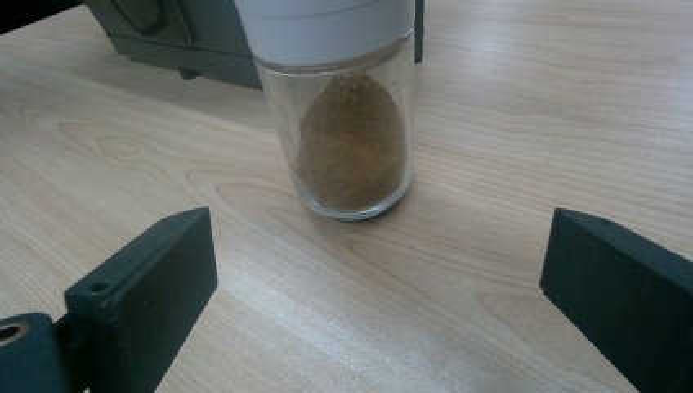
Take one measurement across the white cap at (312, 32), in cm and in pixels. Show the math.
Actual size ≈ 4.8 cm
Edge pixels: (245, 32), (406, 32)
Size in the image = 406 − 245 = 161 px
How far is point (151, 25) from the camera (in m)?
0.259
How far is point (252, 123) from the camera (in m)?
0.236
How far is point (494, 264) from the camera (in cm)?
13.7
